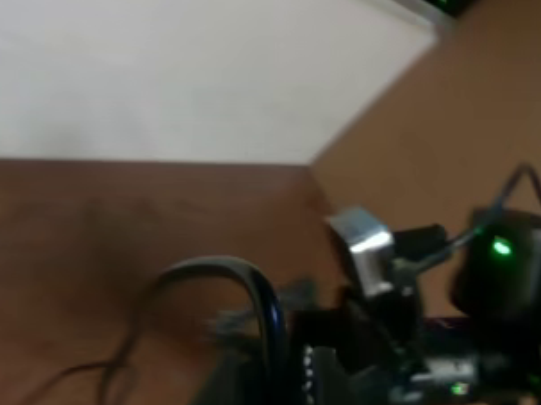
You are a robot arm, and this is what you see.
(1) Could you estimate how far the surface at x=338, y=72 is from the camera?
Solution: 92.5 cm from the camera.
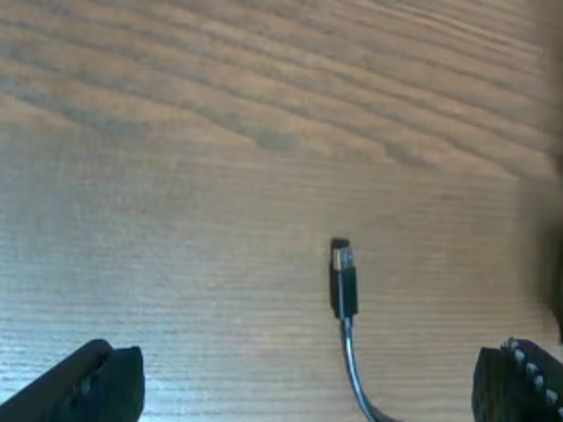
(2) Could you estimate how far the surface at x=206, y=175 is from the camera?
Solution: 30.6 cm from the camera.
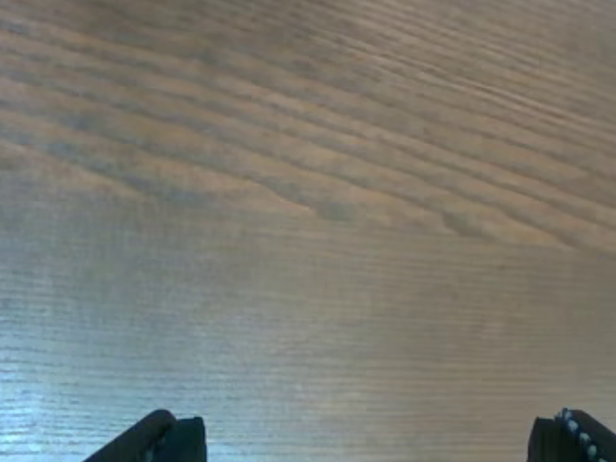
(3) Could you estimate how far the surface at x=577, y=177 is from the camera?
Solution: 37.5 cm from the camera.
